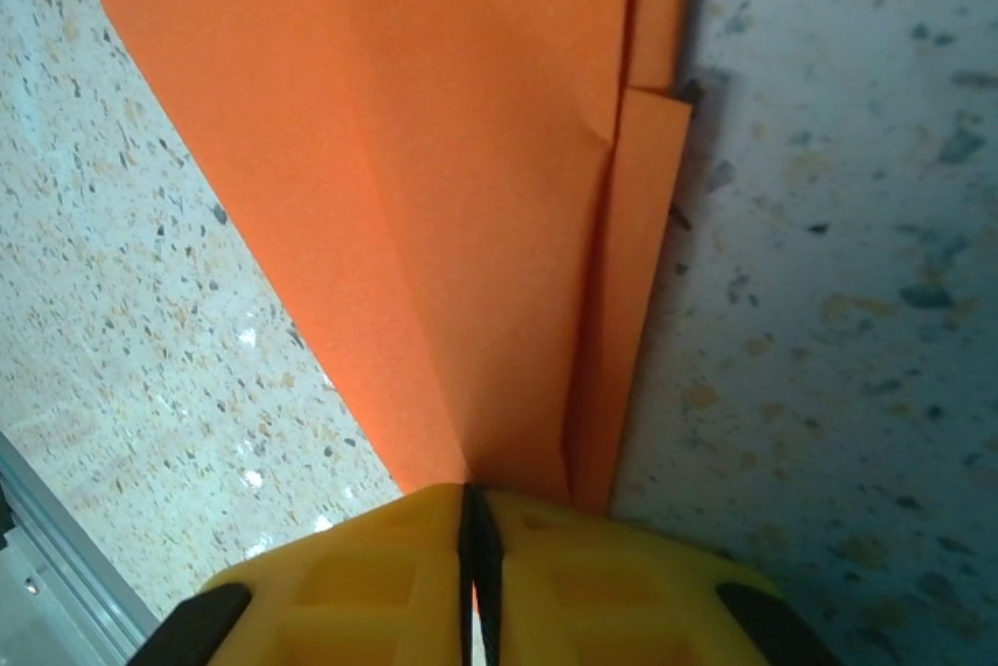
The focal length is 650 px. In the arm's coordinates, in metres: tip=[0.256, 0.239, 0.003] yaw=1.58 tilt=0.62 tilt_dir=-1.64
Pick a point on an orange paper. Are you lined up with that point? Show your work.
Orange paper: at (410, 71)
Where the gripper would land if lowered straight down: (483, 516)
Gap right in the image ≈ -0.005 m
Gap up in the image ≈ 0.062 m
Image right, in the arm's axes = (cos(yaw), sin(yaw)) = (cos(1.58), sin(1.58)) = (-0.009, 1.000)
Image up, in the arm's axes = (-sin(yaw), cos(yaw)) = (-1.000, -0.009)
Move = gap right × image right + gap up × image up = -0.005 × (-0.009, 1.000) + 0.062 × (-1.000, -0.009) = (-0.062, -0.006) m
Target = tip + move = (0.256, 0.239) + (-0.062, -0.006) = (0.194, 0.233) m
Distance to move = √((-0.062)² + (-0.006)²) = 0.062 m
Lined up (within 0.02 m)? 0.062 ≥ 0.02, so no
